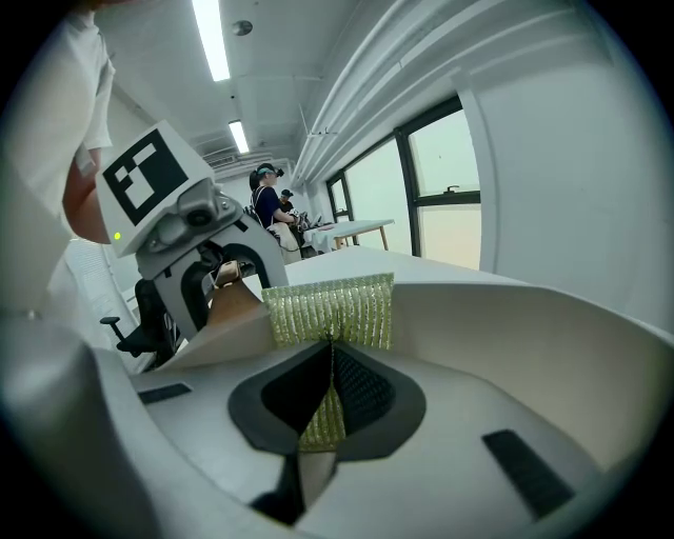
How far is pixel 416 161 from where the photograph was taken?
1.410m

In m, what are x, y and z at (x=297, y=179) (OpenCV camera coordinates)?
(-0.950, -2.112, 3.576)

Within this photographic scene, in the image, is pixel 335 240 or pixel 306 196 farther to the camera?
pixel 306 196

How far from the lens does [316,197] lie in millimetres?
3940

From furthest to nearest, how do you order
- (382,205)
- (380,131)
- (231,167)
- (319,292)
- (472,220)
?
1. (231,167)
2. (382,205)
3. (380,131)
4. (472,220)
5. (319,292)

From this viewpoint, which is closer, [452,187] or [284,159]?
[452,187]

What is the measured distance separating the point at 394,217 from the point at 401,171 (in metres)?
0.647

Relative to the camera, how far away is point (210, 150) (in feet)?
8.097

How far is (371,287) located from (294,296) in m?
0.060

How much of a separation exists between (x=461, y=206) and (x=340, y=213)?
2750mm

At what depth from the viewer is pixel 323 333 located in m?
0.116

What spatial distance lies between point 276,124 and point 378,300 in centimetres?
424.0

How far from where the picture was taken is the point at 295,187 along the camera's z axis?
4.156 metres

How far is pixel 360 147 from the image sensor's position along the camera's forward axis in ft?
6.230

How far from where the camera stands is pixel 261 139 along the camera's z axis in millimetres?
3072

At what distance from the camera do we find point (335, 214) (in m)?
3.918

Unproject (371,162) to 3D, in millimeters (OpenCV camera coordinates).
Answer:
(520, -1522, 2089)
